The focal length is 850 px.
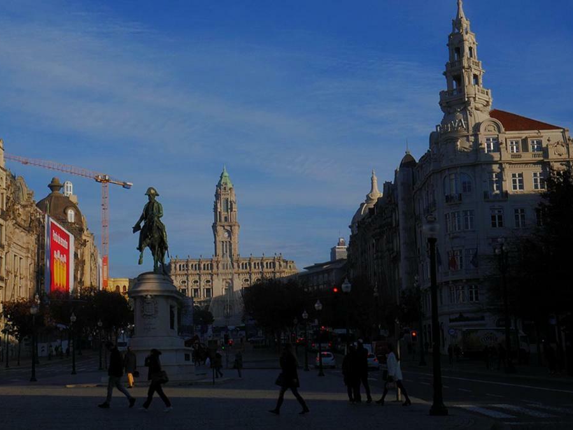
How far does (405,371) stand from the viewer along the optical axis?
56.8m

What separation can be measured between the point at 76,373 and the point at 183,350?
18.9m

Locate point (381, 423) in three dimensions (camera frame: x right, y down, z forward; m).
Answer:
(2.01, 4.44, 18.24)

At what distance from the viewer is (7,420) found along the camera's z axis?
19640 mm

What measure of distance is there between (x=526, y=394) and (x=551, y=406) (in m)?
6.45

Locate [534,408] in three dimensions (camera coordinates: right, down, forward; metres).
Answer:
(6.66, 5.20, 23.18)

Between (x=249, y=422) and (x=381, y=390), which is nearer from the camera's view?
(x=249, y=422)

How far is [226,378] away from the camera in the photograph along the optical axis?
144 ft

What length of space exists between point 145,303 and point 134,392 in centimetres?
910

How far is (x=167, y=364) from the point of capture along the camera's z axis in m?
39.7

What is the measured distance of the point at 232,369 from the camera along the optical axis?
60286 millimetres

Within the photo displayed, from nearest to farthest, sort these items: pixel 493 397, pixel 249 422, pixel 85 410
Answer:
1. pixel 249 422
2. pixel 85 410
3. pixel 493 397

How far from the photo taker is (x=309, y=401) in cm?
2628

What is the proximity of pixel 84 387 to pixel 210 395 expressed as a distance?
10.3 metres

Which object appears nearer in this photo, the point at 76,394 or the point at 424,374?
the point at 76,394

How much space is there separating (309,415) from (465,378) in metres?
24.8

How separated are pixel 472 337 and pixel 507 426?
175 feet

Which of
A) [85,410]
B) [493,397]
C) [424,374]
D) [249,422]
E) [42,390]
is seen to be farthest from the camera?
[424,374]

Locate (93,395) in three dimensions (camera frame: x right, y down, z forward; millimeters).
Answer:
(-6997, 6547, 30863)

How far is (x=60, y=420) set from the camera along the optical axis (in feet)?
64.6

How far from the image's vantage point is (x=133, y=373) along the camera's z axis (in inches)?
1268

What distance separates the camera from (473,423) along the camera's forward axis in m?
18.3

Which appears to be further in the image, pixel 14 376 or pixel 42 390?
pixel 14 376
